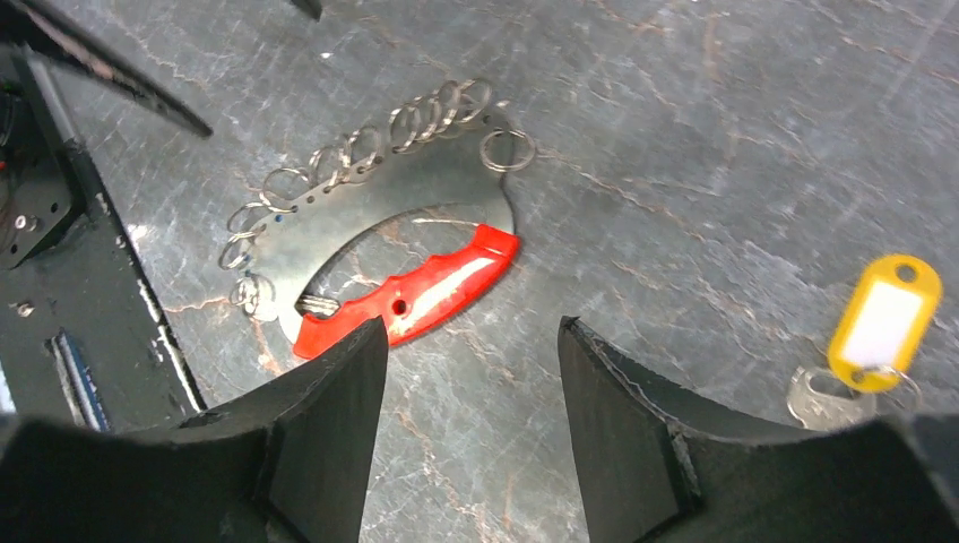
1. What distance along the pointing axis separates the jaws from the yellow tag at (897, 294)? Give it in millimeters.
About 14 millimeters
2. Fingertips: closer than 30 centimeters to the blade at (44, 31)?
Yep
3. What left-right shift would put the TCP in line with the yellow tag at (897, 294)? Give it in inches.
5.5 inches to the right
